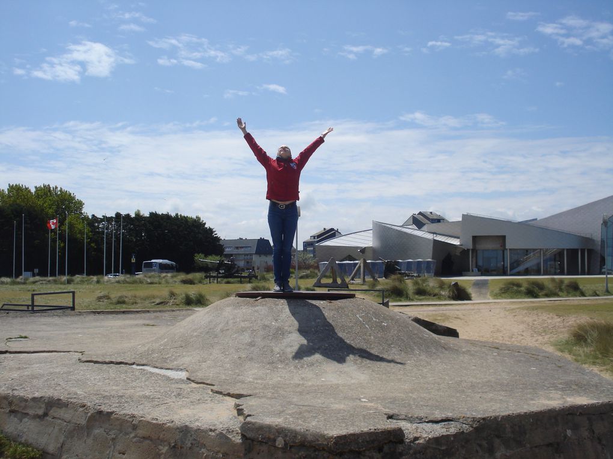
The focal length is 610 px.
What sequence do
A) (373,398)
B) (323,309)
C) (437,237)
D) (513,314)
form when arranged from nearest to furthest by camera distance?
(373,398) < (323,309) < (513,314) < (437,237)

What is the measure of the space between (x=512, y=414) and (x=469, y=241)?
201 ft

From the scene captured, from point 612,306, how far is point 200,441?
63.9 feet

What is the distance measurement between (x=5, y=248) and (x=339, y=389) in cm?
6643

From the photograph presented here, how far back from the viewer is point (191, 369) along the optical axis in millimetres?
5891

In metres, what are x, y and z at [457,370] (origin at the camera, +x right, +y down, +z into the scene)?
(1.55, 1.45, 6.26)

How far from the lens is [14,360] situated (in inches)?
282

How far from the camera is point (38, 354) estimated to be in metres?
7.57

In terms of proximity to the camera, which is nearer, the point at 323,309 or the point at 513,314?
the point at 323,309

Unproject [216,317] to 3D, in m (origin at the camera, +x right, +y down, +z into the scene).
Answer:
(-1.06, 1.03, 7.12)

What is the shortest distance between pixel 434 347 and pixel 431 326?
8.13 ft

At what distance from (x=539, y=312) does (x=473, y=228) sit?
46.2 metres

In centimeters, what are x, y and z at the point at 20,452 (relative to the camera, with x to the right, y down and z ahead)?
(-233, 181, 495)

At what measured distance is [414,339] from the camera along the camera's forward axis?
23.2ft

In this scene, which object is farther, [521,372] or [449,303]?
[449,303]

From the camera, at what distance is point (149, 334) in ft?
31.9

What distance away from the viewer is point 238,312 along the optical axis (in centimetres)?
698

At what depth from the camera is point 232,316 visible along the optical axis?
6.93m

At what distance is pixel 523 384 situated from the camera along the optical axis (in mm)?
5598

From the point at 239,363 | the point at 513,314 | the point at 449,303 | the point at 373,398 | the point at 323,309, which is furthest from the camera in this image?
the point at 449,303

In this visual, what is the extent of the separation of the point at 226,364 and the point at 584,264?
6199 cm

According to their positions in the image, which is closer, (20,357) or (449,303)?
(20,357)

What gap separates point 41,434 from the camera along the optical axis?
16.4 feet
